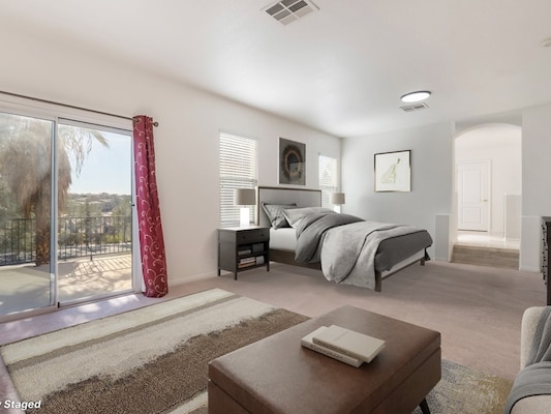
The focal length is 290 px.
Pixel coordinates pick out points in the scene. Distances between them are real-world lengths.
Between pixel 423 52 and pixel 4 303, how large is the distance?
4856 mm

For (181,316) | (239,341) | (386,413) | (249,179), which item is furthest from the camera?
(249,179)

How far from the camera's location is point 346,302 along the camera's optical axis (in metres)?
3.28

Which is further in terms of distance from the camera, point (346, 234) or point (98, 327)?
point (346, 234)

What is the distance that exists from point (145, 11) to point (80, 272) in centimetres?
289

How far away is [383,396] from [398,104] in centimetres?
459

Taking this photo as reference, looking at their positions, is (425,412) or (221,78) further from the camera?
(221,78)

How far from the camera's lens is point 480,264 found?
5.36m

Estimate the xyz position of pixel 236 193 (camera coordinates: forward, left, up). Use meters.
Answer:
(4.36, 0.60, 0.21)

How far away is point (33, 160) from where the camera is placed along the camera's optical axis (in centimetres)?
286

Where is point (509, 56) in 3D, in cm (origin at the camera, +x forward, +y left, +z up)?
(317, -246, 159)

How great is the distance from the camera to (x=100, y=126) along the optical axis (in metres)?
3.27

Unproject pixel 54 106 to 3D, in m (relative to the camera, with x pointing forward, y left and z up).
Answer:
(2.80, 2.19, 0.99)

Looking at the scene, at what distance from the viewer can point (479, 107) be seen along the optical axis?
4908mm

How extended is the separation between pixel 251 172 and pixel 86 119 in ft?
8.45

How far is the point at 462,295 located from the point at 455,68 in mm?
2653

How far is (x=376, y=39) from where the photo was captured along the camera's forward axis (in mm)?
2827

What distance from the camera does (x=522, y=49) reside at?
3.02 metres

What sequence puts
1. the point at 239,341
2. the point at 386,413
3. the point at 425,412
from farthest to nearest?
1. the point at 239,341
2. the point at 425,412
3. the point at 386,413

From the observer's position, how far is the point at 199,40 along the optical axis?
9.18 ft

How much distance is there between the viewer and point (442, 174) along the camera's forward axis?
582cm

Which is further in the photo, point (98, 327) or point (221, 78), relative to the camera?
point (221, 78)

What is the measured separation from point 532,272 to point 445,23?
14.0 ft
